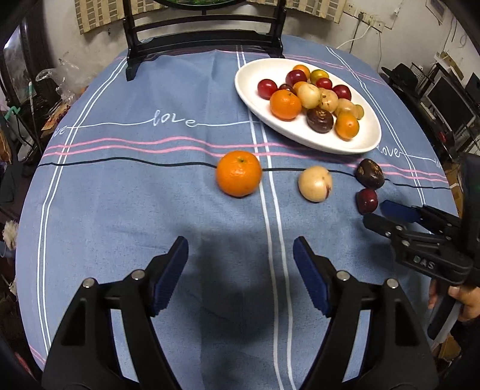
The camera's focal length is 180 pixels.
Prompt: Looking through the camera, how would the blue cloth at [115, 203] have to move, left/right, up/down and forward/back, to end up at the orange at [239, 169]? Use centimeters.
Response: Right by 13.5 cm, up by 3.4 cm and back by 0.1 cm.

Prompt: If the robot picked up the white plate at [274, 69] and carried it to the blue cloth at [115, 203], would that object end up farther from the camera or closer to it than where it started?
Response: Closer.

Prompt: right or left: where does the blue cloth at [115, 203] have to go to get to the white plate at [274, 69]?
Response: Right.

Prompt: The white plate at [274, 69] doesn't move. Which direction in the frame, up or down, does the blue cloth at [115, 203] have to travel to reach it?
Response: Up.

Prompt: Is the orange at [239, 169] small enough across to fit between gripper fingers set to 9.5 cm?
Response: Yes.

